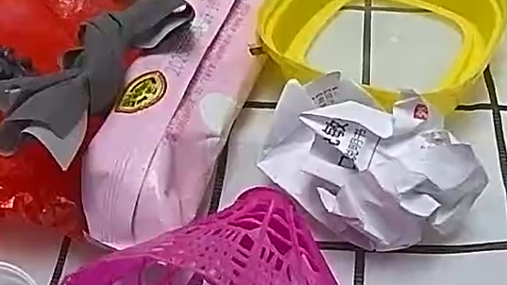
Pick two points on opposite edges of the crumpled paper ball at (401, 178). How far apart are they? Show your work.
Physical size ~ 5.3 cm
Opposite edges: (265, 139), (476, 200)
Apparent size = sqrt((476 - 265)**2 + (200 - 139)**2) = 220 px
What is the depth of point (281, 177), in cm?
14.1
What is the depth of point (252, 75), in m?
0.17
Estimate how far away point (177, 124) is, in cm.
13.7
